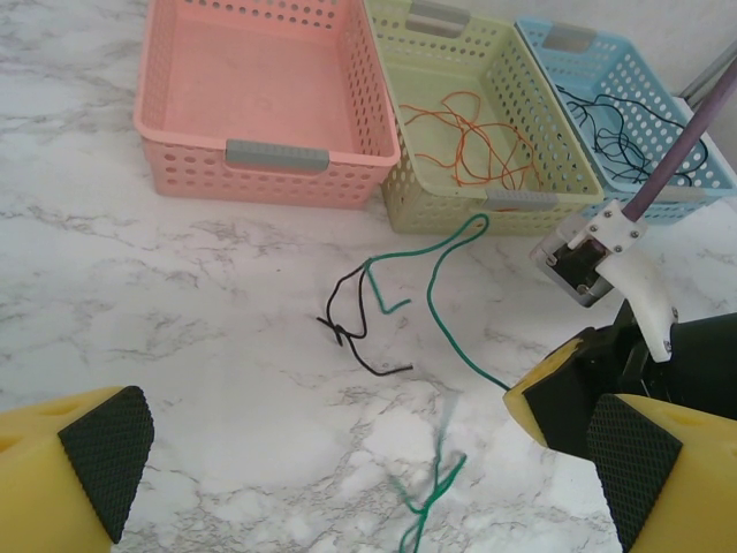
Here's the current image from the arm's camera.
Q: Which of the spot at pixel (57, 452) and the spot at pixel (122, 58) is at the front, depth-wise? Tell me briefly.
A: The spot at pixel (57, 452), I think.
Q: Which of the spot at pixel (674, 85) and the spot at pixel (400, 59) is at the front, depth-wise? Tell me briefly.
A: The spot at pixel (400, 59), I think.
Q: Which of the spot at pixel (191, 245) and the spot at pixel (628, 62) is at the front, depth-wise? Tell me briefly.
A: The spot at pixel (191, 245), I think.
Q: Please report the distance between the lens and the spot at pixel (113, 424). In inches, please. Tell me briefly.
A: Around 3.3 inches.
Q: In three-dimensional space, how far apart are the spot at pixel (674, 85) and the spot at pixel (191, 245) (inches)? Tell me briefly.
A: 35.8 inches or so.
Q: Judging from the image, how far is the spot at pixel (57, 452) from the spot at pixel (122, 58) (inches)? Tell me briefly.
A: About 20.1 inches, straight-line.
